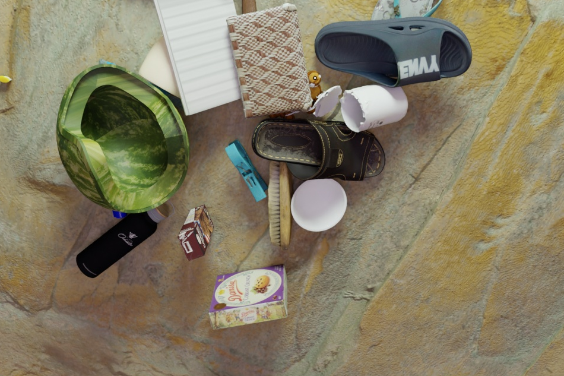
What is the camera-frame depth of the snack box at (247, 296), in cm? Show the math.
Edge pixels: (210, 304), (287, 290)
True size across the view: about 15.4 cm
Apparent size = sqrt((287 - 210)^2 + (304 - 290)^2) = 78 px
Focal length: about 540 px
Distance from the camera = focal length * true size / apparent size = 540 * 15.4 / 78 = 106.6 cm
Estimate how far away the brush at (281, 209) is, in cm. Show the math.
Edge pixels: (280, 162), (280, 246)
True size across the view: about 16.3 cm
Apparent size = 246 - 162 = 84 px
Distance from the camera = focal length * true size / apparent size = 540 * 16.3 / 84 = 104.8 cm
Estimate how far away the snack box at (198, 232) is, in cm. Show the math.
Edge pixels: (195, 207), (195, 258)
True size across the view: about 9.9 cm
Apparent size = 258 - 207 = 51 px
Distance from the camera = focal length * true size / apparent size = 540 * 9.9 / 51 = 104.8 cm
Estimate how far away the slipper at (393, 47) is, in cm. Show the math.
Edge pixels: (316, 56), (470, 46)
True size across the view: about 26.3 cm
Apparent size = sqrt((470 - 316)^2 + (56 - 46)^2) = 154 px
Distance from the camera = focal length * true size / apparent size = 540 * 26.3 / 154 = 92.2 cm
